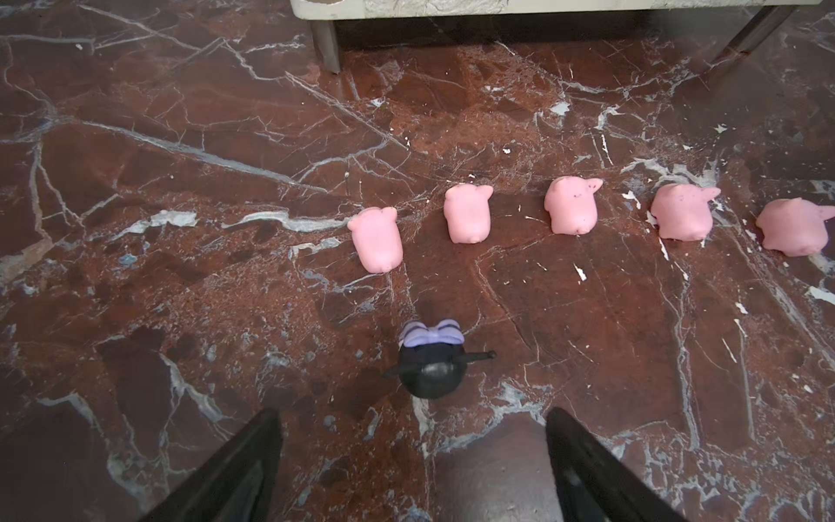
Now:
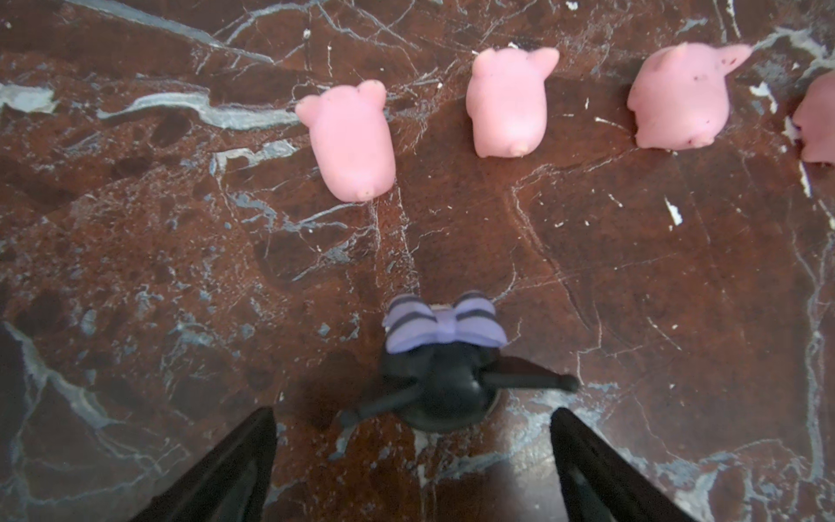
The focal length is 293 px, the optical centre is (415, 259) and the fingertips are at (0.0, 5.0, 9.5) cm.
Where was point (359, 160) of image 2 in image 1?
[382, 249]
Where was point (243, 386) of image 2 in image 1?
[307, 392]
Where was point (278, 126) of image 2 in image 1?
[329, 229]
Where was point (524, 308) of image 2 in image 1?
[487, 336]
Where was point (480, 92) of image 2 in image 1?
[450, 207]
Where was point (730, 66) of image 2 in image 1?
[594, 188]
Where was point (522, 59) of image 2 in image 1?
[473, 190]
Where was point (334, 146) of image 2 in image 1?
[367, 243]
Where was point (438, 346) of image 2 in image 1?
[429, 345]
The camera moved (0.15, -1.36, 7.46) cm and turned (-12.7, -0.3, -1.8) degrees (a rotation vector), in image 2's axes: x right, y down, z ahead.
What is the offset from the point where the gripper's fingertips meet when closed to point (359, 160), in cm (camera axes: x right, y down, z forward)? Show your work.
Match in image 1: (382, 249)
Lens distortion: small
Without the rotation = (382, 249) rotated by (12.7, 0.3, 1.8) degrees = (384, 181)
Parallax in x = 384 - 359 = 25 px
Pixels from centre = 384 - 415 = -31 px
Depth = (focal length * move right - pixels from centre * move ahead) / parallax = (293 * 0.15 - (-31) * 7.46) / 25 = (43.95 - (-231.26)) / 25 = 275.21 / 25 = 11.0 cm
Right of the camera: about -2.1 cm
Down from the camera: about -3.5 cm
From the fingertips = (right, down, depth) - fingertips = (-2.1, -3.5, 11.0) - (0.0, 5.0, 9.5) = (-2.1, -8.5, 1.5) cm
If I closed now, would that point be between the fingertips? no
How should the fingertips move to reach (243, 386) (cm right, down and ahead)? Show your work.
Match in image 1: (307, 392)
Lens distortion: small
Without the rotation = (307, 392) rotated by (12.7, 0.3, 1.8) degrees = (313, 317)
Parallax in x = 313 - 243 = 70 px
Pixels from centre = 313 - 415 = -102 px
Depth = (focal length * move right - pixels from centre * move ahead) / parallax = (293 * 0.15 - (-102) * 7.46) / 70 = (43.95 - (-760.92)) / 70 = 804.87 / 70 = 11.5 cm
Right of the camera: about -6.8 cm
Down from the camera: about 4.7 cm
From the fingertips = (right, down, depth) - fingertips = (-6.8, 4.7, 11.5) - (0.0, 5.0, 9.5) = (-6.8, -0.3, 2.0) cm
If I closed now, would that point be between the fingertips? no
